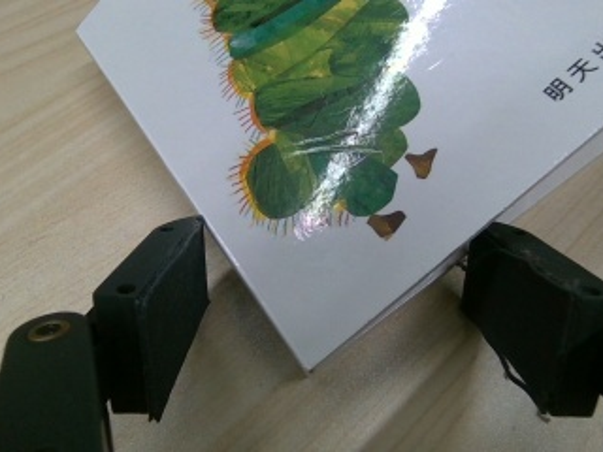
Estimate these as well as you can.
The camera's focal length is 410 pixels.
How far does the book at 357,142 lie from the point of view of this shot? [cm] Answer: Estimated at 8.0 centimeters.
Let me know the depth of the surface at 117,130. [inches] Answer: The depth is 5.2 inches.
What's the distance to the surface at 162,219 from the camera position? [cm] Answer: Somewhere near 11.8 centimeters.
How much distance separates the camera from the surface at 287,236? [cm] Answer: Roughly 8.1 centimeters.
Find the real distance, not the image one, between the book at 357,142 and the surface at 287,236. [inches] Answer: My estimate is 0.9 inches.
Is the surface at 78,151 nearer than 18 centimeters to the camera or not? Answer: yep
